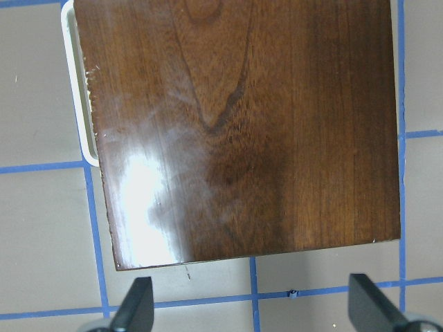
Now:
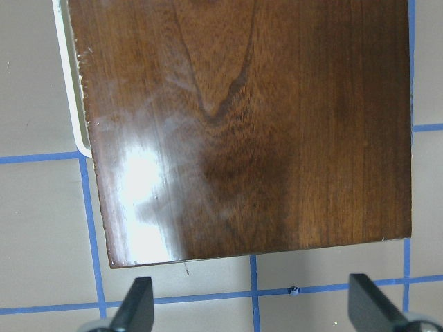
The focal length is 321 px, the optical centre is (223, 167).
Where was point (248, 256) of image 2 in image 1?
[248, 260]
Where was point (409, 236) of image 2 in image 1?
[398, 237]
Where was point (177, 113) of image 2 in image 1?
[179, 124]
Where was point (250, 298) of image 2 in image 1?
[250, 301]
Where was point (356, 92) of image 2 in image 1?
[345, 103]
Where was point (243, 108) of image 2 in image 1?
[240, 120]
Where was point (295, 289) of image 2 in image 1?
[294, 292]
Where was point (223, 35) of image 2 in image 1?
[220, 52]
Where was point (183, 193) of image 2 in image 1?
[184, 199]
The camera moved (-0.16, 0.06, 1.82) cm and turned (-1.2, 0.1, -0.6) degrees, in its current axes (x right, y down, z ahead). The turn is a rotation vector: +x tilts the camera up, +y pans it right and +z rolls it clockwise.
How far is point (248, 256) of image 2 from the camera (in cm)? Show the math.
Match in image 1: (248, 260)
Lens distortion: small
Corrected for the turn = (248, 260) rotated by (1.2, -0.1, 0.6) degrees = (246, 253)
Parallax in y = 253 - 256 = -3 px, too small to triangulate
Depth by eye ≈ 50.0 cm
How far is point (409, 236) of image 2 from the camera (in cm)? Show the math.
Match in image 1: (398, 237)
Lens distortion: small
Corrected for the turn = (398, 237) rotated by (1.2, -0.1, 0.6) degrees = (396, 232)
Parallax in x = 396 - 409 = -13 px
Pixels from centre = 396 - 223 = 173 px
Depth = (focal length * move right - pixels from centre * move ahead) / parallax = (321 * (-0.16) - 173 * 1.82) / (-13) = (-51.36 - 314.86) / (-13) = -366.22 / (-13) = 28.2 cm
